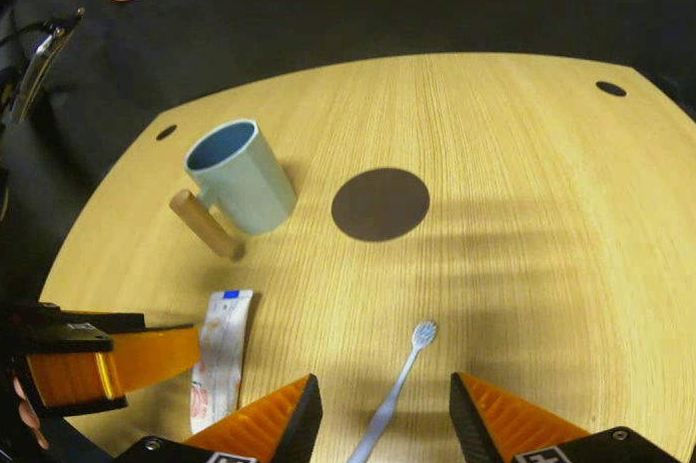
> For my lab report, what is the width of the dark round coaster located at (385,198)? Answer in centimeters.
roughly 8.6 cm
> Which one is less deep in the scene, the dark round coaster located at (385,198) or the toothpaste tube located at (215,373)?
The toothpaste tube is closer to the camera.
> Tell me how far into the scene the pale blue-grey cup located at (233,166) sits, measured from the camera. Answer in centimeters.
The camera is 22.0 cm from the pale blue-grey cup located at (233,166).
